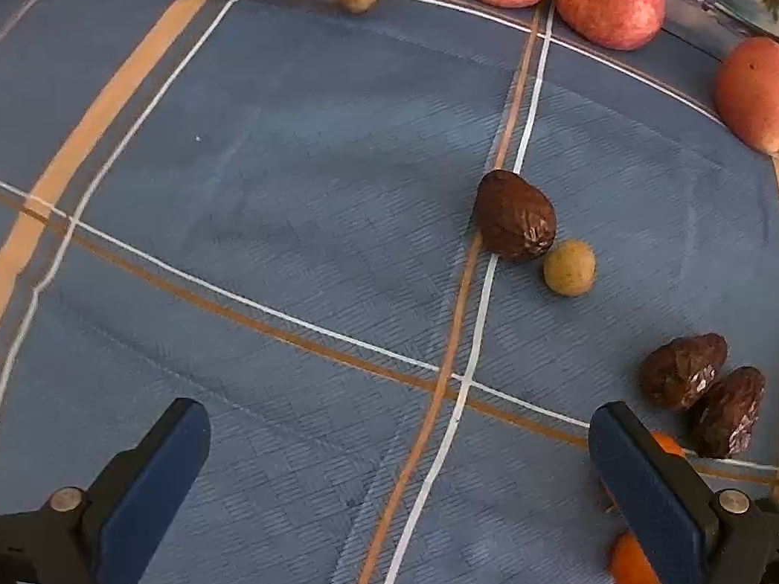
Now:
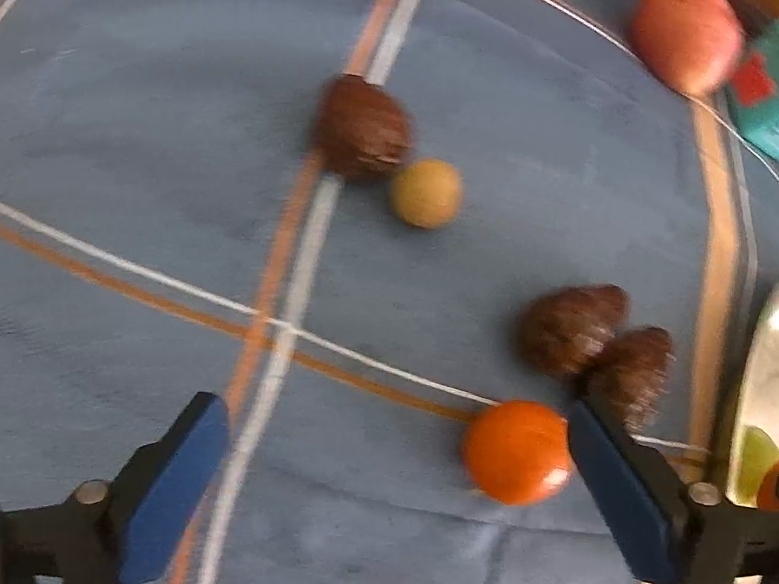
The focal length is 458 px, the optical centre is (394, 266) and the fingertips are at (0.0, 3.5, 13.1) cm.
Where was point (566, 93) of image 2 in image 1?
[666, 166]
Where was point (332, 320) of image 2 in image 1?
[500, 374]
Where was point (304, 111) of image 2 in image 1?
[462, 201]
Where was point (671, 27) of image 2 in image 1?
[748, 93]
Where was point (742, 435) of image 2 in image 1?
out of view
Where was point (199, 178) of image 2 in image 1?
[382, 261]
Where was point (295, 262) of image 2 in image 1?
[472, 329]
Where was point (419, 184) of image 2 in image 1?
[564, 262]
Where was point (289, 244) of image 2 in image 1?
[464, 314]
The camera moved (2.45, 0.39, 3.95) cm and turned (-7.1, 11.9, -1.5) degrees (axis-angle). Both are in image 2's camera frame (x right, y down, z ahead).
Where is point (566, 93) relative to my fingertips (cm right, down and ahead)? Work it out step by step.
In image 1: (666, 166)
Lens distortion: too large to triangulate
Estimated depth: about 20.4 cm
Right of the camera: about 8.5 cm
Down from the camera: about -8.6 cm
Offset = (right, down, depth) - fingertips = (8.5, -8.6, 20.4) - (0.0, 3.5, 13.1) = (8.5, -12.1, 7.3) cm
Between the fingers? no
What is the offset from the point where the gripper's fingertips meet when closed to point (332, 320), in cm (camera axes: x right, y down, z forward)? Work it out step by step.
In image 1: (500, 374)
Lens distortion: too large to triangulate
Estimated depth: about 15.1 cm
Right of the camera = (x - centre x) * depth / focal length = (332 - 394) * 15.1 / 458 = -2.0 cm
Down from the camera = (y - centre y) * depth / focal length = (320 - 266) * 15.1 / 458 = 1.8 cm
Offset = (right, down, depth) - fingertips = (-2.0, 1.8, 15.1) - (0.0, 3.5, 13.1) = (-2.0, -1.7, 2.0) cm
Between the fingers? no
